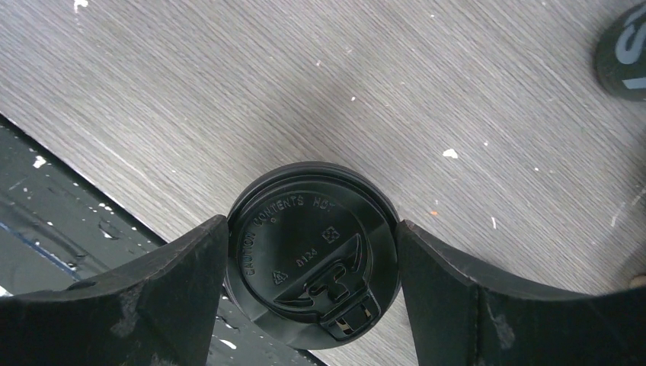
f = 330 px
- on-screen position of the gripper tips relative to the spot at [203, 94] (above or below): below
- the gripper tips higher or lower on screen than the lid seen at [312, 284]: higher
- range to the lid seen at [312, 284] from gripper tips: 1.0 inches
